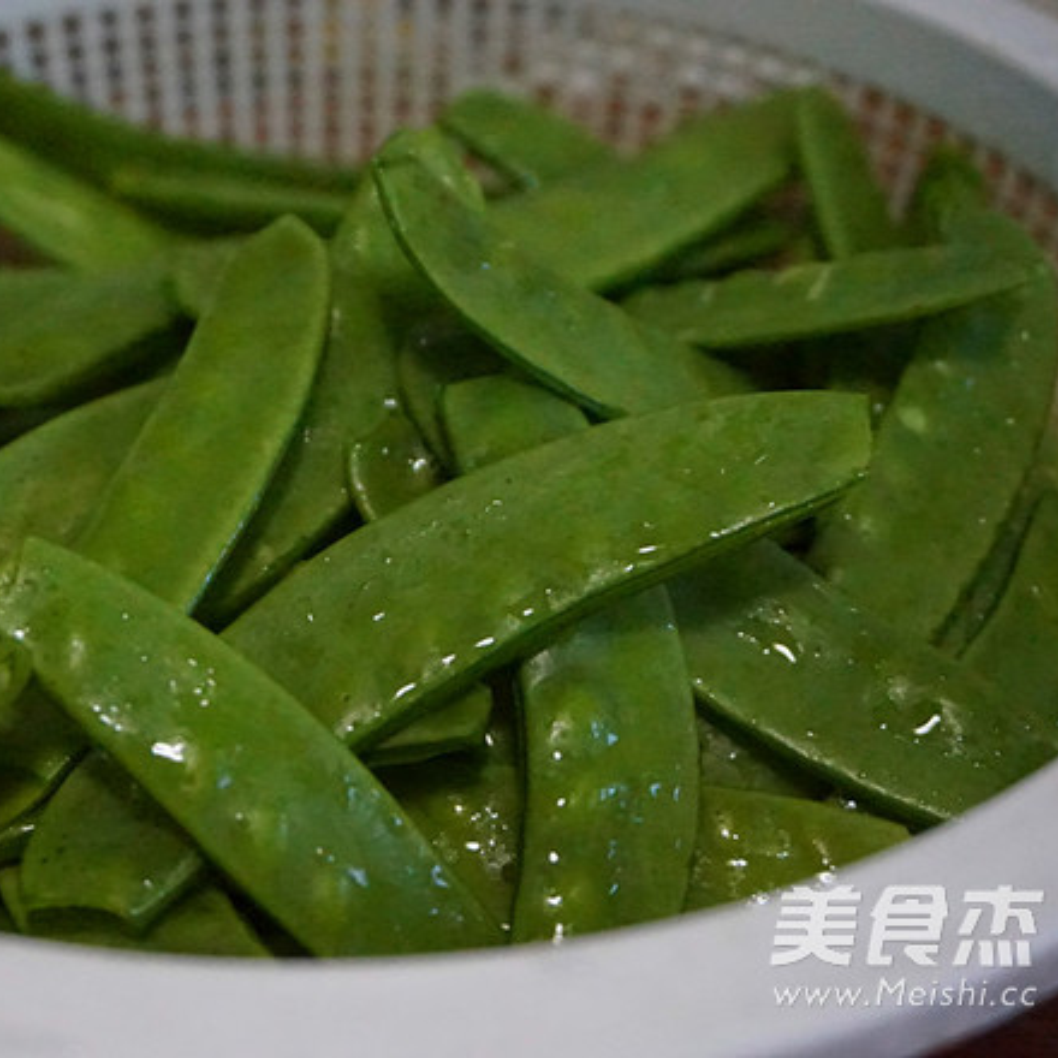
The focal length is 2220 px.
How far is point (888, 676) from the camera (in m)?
0.253
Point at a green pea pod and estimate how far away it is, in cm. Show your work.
Position in the image: (527, 566)
Endpoints: (263, 667), (864, 407)
Span in pixels = sqrt((864 - 263)^2 + (667 - 407)^2) = 655 px
Physical span ≈ 7.3 cm
Depth = focal length * physical span / span in pixels = 2220 * 7.3 / 655 = 24.7 cm
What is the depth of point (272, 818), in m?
0.228
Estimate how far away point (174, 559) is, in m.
0.251
